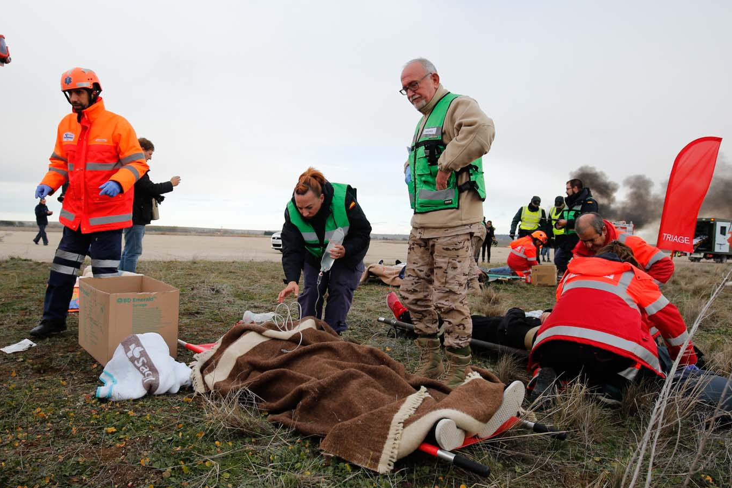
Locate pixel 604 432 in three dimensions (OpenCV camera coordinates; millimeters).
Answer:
(1169, 933, 2467)

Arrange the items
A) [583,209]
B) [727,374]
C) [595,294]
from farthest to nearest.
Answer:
[583,209]
[727,374]
[595,294]

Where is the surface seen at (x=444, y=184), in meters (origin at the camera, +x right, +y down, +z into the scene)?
(0.52, -0.40, 3.31)

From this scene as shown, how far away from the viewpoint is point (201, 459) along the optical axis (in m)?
1.96

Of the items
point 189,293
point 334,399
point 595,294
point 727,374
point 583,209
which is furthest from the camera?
point 583,209

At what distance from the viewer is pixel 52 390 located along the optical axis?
8.58 ft

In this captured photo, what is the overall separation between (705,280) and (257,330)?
984 cm

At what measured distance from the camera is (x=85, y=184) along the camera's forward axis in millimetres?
3698

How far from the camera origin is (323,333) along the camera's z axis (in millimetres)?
2896

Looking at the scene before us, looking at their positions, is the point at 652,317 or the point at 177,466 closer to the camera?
the point at 177,466

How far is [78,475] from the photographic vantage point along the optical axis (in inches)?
69.3

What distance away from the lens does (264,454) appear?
79.6 inches

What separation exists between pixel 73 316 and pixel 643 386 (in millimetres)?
4700

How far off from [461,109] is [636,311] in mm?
1582

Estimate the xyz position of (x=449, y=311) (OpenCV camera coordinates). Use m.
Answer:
(0.56, 0.46, 3.32)

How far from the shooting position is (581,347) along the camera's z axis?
2702 millimetres

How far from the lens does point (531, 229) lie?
12458 millimetres

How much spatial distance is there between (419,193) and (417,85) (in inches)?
29.7

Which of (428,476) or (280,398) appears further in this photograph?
(280,398)

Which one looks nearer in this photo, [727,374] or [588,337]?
[588,337]

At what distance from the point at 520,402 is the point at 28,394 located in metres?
2.56

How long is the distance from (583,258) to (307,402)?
1917mm

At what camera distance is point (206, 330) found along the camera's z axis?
169 inches
